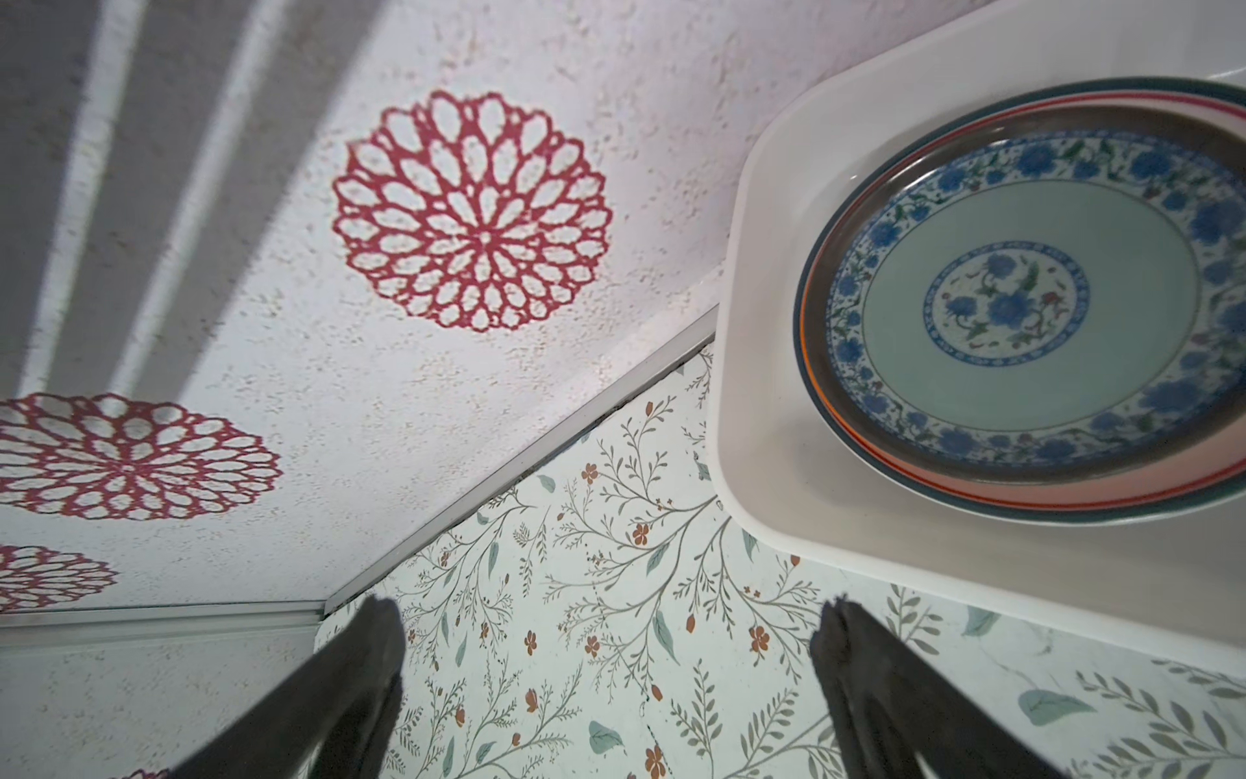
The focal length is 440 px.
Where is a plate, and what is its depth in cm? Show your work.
Pixel: (1023, 298)
Edges: (1021, 97), (1021, 483)
Apparent span = 483 - 97 = 386 px
Actual span ~ 16.3 cm
Depth = focal length * actual span / apparent span = 440 * 16.3 / 386 = 18.6 cm
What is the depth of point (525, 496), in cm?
44.1
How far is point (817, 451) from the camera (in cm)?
26.9
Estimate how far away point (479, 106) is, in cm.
22.8
